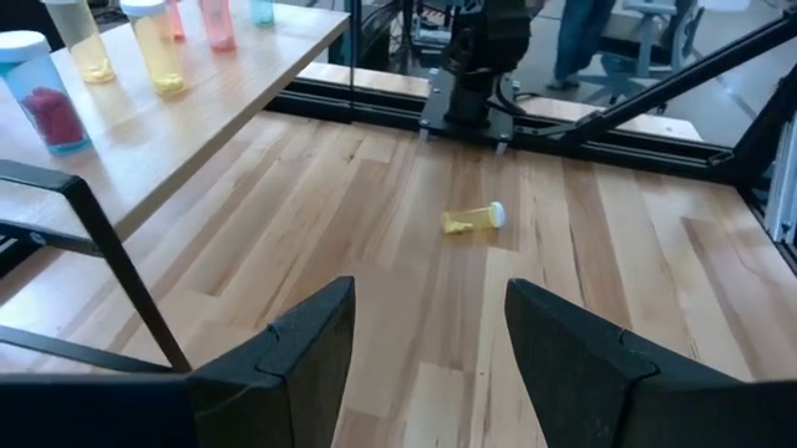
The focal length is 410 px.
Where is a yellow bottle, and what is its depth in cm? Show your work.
Position in the image: (488, 217)
Edge pixels: (443, 221), (504, 214)
Span in pixels = sqrt((504 - 443)^2 + (221 - 214)^2) = 61 px
Physical span: about 6.3 cm
Distance = focal length * physical span / span in pixels = 410 * 6.3 / 61 = 42.3 cm
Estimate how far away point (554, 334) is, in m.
0.080
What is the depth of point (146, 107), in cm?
27.9
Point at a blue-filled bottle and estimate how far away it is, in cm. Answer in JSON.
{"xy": [258, 20], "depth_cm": 41.6}
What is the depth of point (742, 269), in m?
0.403
